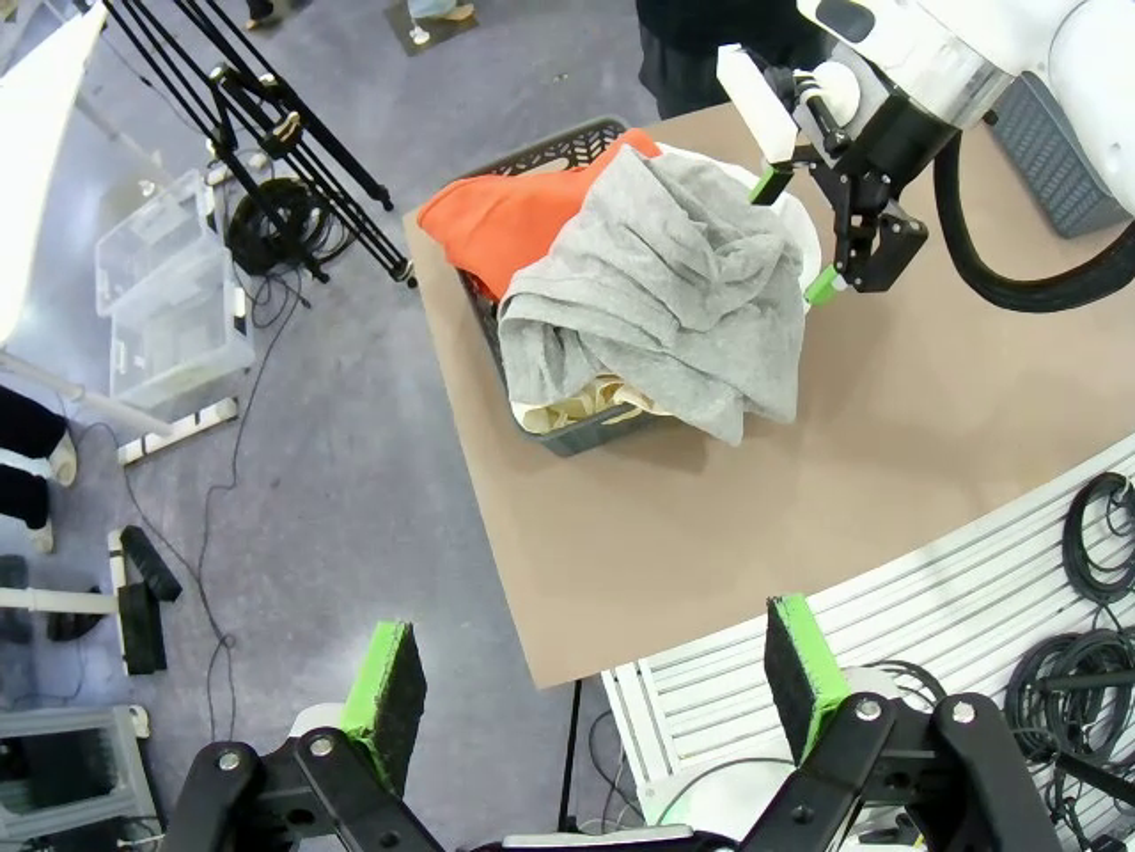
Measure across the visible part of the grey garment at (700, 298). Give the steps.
Actual span ~ 23.7 cm
Edge pixels: (532, 265), (802, 318)
Apparent span = sqrt((802 - 532)**2 + (318 - 265)**2) = 275 px
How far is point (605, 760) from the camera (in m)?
1.38
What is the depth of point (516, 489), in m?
0.68
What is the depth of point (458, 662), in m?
1.49
